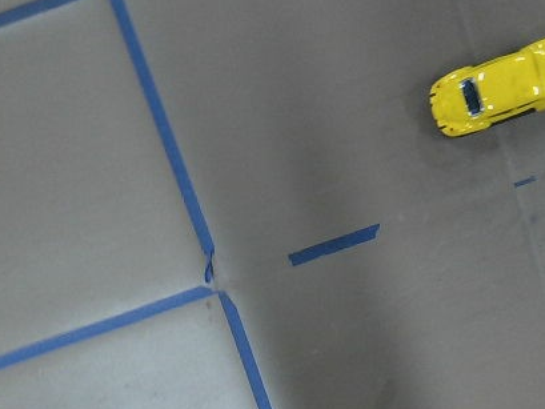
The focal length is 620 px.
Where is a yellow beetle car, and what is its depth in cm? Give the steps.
Pixel: (476, 97)
Edge pixels: (493, 59), (513, 117)
Span in the image = sqrt((513 - 493)**2 + (117 - 59)**2) = 61 px
Actual span ~ 4.3 cm
Depth = focal length * actual span / span in the image = 620 * 4.3 / 61 = 43.7 cm
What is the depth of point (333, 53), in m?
0.46
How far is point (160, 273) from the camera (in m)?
0.48
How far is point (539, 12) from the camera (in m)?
0.47
